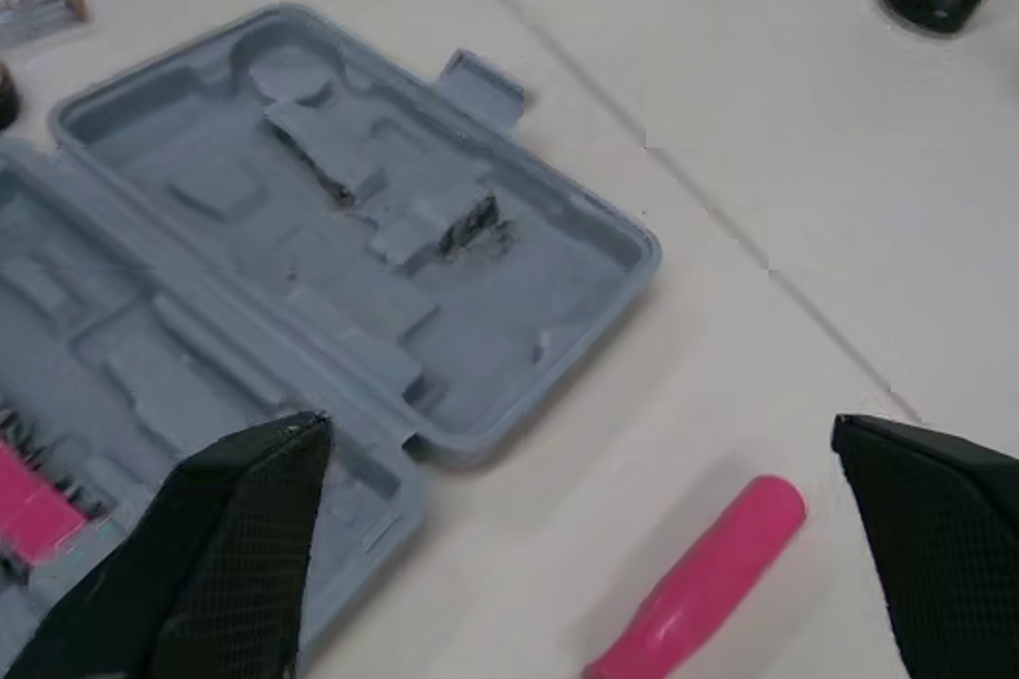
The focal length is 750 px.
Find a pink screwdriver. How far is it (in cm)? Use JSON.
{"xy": [696, 593], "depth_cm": 20.3}
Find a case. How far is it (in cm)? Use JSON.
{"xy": [297, 247], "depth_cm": 25.7}
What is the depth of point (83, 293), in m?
0.234
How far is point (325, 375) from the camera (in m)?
0.224
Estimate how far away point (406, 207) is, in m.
0.276
